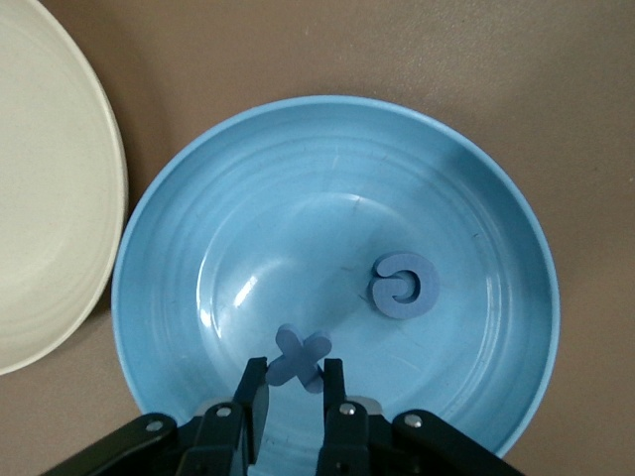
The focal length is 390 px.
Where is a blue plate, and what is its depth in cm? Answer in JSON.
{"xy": [261, 230], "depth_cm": 18.9}
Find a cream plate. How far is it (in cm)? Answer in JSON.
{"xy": [63, 163], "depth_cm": 19.3}
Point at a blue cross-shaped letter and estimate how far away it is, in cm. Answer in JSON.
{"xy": [301, 356], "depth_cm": 14.7}
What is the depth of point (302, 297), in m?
0.19
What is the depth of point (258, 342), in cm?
19.9
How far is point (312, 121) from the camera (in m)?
0.16
